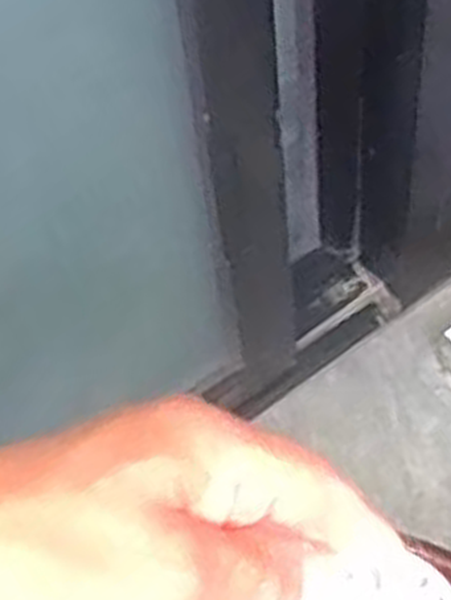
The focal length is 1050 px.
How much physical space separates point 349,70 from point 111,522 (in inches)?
17.19

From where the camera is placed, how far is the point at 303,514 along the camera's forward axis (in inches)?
11.90

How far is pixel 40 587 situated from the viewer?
0.819ft

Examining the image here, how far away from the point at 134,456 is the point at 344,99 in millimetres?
429

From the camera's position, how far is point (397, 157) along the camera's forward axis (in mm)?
676

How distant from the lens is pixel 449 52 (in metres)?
0.597

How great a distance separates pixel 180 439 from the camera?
273 mm

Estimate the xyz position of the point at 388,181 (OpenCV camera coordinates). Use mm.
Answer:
(108, -79, 693)

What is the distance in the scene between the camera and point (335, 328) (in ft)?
2.512

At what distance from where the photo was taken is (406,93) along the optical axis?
0.624 meters

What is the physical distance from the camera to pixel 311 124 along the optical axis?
2.141 ft

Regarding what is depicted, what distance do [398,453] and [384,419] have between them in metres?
0.028

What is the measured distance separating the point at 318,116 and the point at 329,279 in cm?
16.5

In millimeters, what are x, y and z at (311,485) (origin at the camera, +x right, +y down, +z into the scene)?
(24, 52, 297)

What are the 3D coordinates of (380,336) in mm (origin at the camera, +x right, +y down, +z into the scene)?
(113, 26, 764)

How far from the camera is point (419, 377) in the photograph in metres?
0.745
